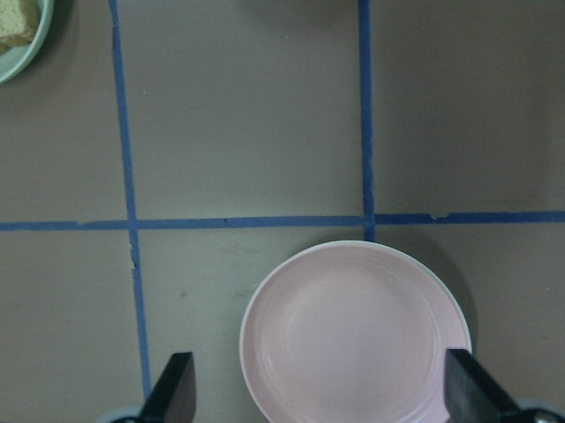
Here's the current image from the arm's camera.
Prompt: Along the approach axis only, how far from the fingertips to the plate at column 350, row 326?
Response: 23 cm

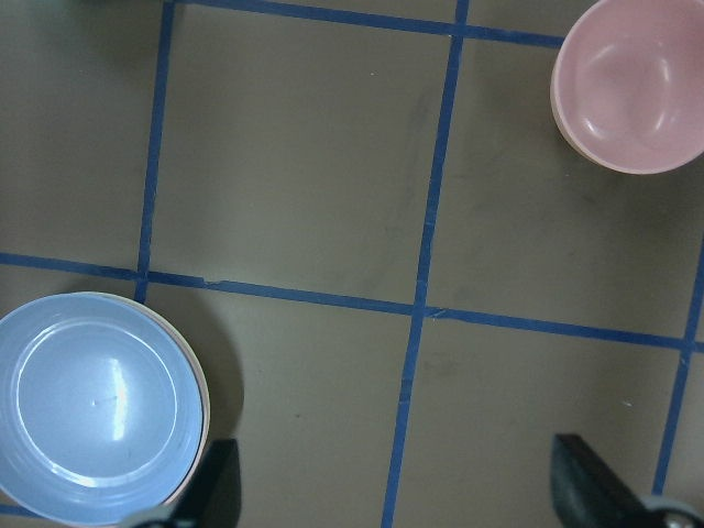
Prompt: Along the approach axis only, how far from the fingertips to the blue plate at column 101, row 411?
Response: 29 cm

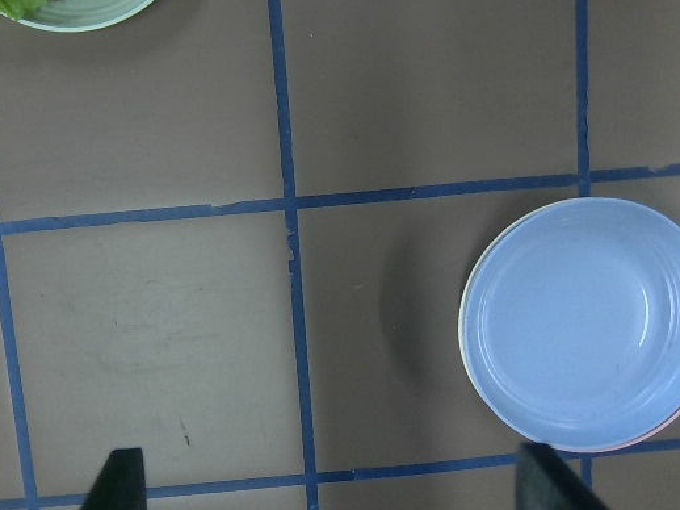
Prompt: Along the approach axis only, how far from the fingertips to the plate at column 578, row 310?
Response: 35 cm

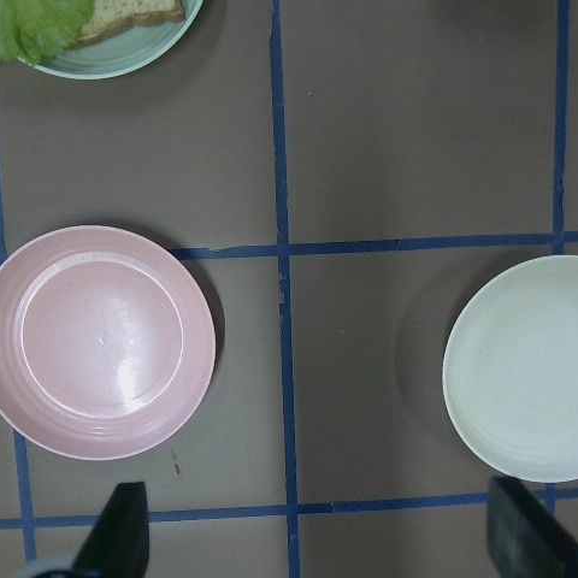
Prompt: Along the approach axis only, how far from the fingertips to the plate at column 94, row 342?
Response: 33 cm

